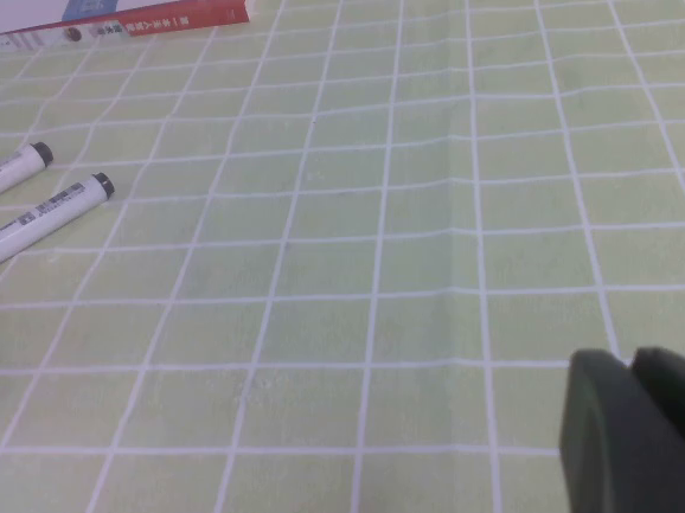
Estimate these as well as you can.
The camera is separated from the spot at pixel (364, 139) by 0.409 metres.
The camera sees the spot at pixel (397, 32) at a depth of 0.495 metres.
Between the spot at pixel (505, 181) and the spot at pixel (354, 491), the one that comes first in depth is the spot at pixel (354, 491).
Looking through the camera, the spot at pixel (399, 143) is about 0.398 metres away.
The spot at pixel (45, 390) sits 0.306 metres from the camera.
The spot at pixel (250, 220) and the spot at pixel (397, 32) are 0.203 metres apart.
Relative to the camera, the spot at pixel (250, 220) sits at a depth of 0.370 metres.
